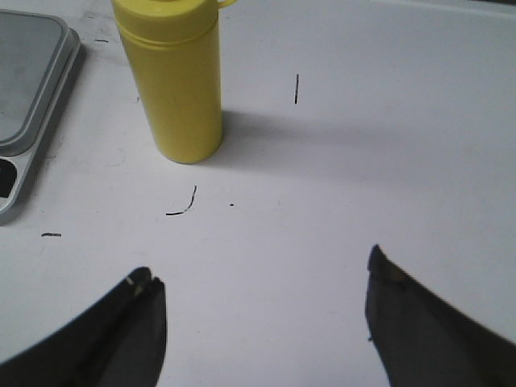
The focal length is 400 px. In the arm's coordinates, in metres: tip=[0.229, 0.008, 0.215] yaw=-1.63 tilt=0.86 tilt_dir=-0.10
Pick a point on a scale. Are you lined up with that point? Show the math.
Scale: at (40, 46)
Going straight down, the gripper lands at: (254, 359)
Error right in the image ≈ -0.193 m
Error up in the image ≈ 0.257 m
Image right, in the arm's axes = (cos(yaw), sin(yaw)) = (cos(-1.63), sin(-1.63)) = (-0.059, -0.998)
Image up, in the arm's axes = (-sin(yaw), cos(yaw)) = (0.998, -0.059)
Move = error right × image right + error up × image up = -0.193 × (-0.059, -0.998) + 0.257 × (0.998, -0.059) = (0.268, 0.177) m
Goal = tip + move = (0.229, 0.008) + (0.268, 0.177) = (0.497, 0.185) m
Distance to move = √(0.268² + 0.177²) = 0.321 m
Lined up (within 0.02 m)? 0.321 ≥ 0.02, so no
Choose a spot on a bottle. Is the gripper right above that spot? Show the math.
Bottle: at (169, 36)
Going straight down, the gripper lands at: (254, 359)
Error right in the image ≈ -0.050 m
Error up in the image ≈ 0.156 m
Image right, in the arm's axes = (cos(yaw), sin(yaw)) = (cos(-1.63), sin(-1.63)) = (-0.059, -0.998)
Image up, in the arm's axes = (-sin(yaw), cos(yaw)) = (0.998, -0.059)
Move = error right × image right + error up × image up = -0.050 × (-0.059, -0.998) + 0.156 × (0.998, -0.059) = (0.159, 0.041) m
Goal = tip + move = (0.229, 0.008) + (0.159, 0.041) = (0.388, 0.049) m
Distance to move = √(0.159² + 0.041²) = 0.164 m
Lined up (within 0.02 m)? 0.164 ≥ 0.02, so no
